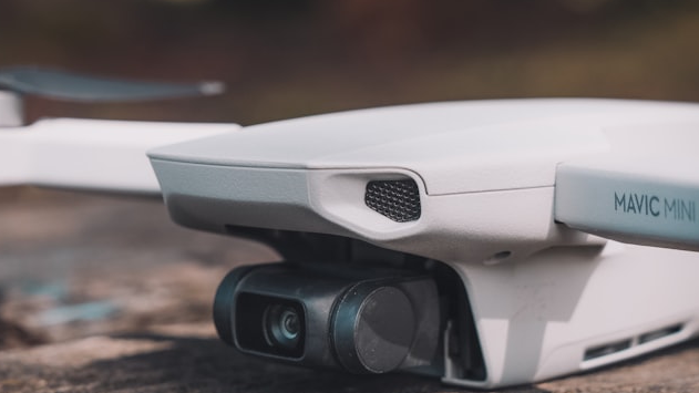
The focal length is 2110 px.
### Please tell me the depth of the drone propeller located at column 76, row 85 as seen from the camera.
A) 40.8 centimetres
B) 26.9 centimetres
A) 40.8 centimetres

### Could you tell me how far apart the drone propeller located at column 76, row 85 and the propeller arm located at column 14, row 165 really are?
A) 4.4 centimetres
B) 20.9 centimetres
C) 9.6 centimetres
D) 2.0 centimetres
D) 2.0 centimetres

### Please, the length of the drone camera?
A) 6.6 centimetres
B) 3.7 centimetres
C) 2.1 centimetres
B) 3.7 centimetres

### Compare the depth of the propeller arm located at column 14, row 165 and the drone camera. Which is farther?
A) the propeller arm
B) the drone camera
A) the propeller arm

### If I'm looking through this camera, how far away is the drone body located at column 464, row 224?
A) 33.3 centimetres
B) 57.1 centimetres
A) 33.3 centimetres

